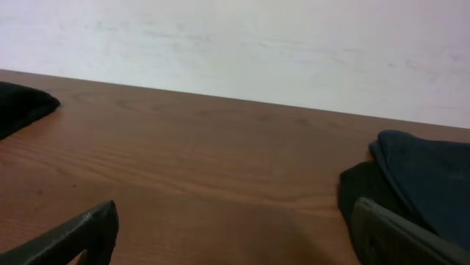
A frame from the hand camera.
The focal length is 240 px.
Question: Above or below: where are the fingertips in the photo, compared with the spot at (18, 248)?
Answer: Above

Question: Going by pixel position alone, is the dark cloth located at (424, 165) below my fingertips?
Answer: No

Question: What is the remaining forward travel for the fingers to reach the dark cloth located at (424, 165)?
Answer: 22.7 centimeters

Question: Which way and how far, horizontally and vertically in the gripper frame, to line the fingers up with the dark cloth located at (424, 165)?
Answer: Right 28.2 centimeters; down 11.9 centimeters

